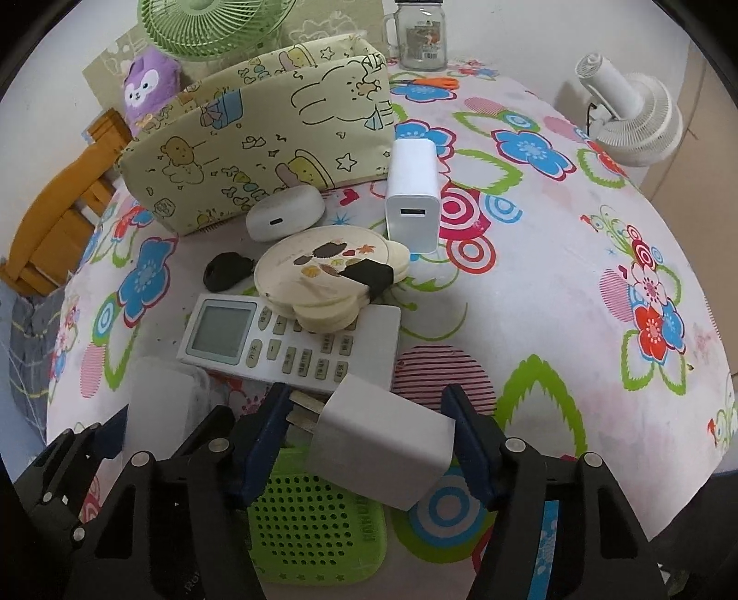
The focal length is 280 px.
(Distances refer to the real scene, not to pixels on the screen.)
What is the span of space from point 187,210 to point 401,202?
16.7 cm

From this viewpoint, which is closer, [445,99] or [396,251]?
[396,251]

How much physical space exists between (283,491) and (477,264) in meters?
0.157

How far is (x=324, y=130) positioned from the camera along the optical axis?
0.146 metres

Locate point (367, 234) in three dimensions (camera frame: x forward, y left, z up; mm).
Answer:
(159, 0, 47)

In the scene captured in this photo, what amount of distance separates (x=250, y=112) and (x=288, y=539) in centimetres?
22.4

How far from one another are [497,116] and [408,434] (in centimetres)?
32.0

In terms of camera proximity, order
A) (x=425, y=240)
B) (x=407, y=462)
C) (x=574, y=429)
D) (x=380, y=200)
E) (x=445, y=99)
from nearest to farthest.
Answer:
(x=407, y=462), (x=574, y=429), (x=425, y=240), (x=380, y=200), (x=445, y=99)

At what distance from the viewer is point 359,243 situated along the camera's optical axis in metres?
0.152

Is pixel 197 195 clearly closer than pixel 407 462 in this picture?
No

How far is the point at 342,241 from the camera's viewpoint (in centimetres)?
15.6

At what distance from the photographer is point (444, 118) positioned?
0.231 meters

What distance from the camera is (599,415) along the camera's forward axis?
0.106 metres

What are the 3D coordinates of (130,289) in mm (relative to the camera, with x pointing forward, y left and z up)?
(196, 220, 25)

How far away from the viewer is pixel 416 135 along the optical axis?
0.220 m

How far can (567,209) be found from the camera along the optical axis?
16.3cm

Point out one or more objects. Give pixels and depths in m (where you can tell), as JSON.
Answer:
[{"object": "glass jar", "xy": [422, 33]}, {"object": "larger white charger", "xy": [412, 194], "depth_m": 0.124}, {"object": "white fan", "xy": [632, 120]}, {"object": "green fan", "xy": [207, 27]}, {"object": "cream round mirror", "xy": [332, 273]}, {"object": "small white plug charger", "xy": [382, 443], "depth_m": 0.085}]

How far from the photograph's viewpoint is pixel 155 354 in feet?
0.525
